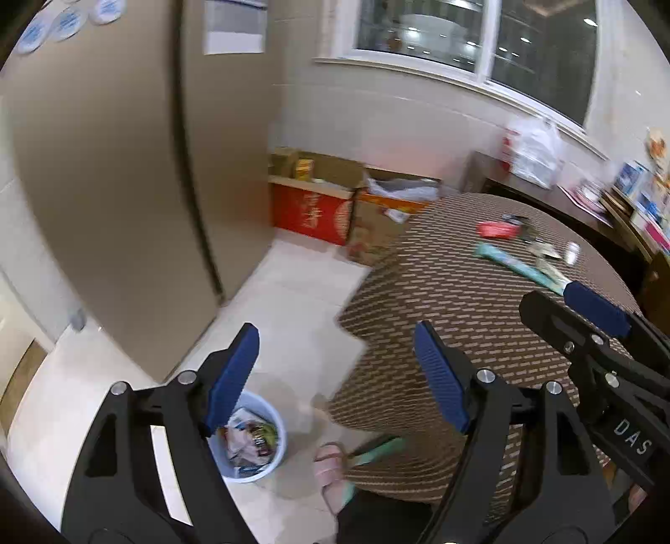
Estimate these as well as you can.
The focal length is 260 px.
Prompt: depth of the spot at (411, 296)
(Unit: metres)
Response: around 0.243 m

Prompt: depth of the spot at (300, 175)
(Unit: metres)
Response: around 1.219 m

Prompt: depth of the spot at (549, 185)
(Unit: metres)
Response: around 0.796 m

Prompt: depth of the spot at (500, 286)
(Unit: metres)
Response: around 0.257 m

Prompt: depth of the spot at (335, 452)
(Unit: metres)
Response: around 0.618 m

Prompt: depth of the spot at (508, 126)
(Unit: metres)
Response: around 0.865 m

